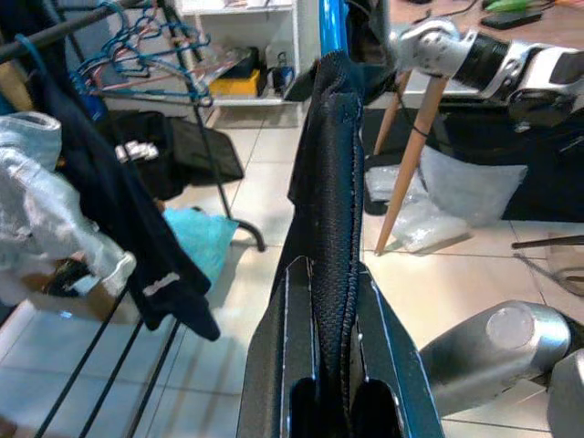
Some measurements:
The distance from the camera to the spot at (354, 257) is eight centimetres.
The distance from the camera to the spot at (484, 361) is thirty-eight centimetres.
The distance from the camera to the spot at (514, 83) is thirty-eight centimetres.
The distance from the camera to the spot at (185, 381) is one hundred two centimetres.
